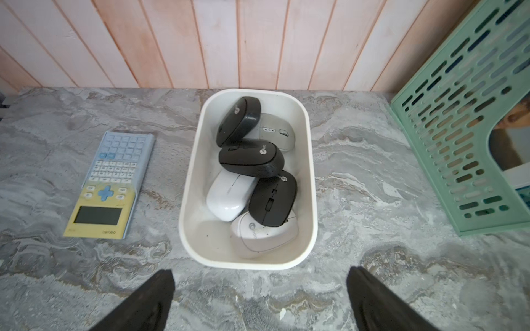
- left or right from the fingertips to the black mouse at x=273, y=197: right
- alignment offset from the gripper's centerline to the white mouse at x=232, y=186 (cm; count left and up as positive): (+4, -6)
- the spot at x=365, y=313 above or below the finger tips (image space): below
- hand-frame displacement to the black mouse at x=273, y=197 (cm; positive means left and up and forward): (-2, -6, +15)
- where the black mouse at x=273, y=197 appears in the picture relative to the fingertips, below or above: above
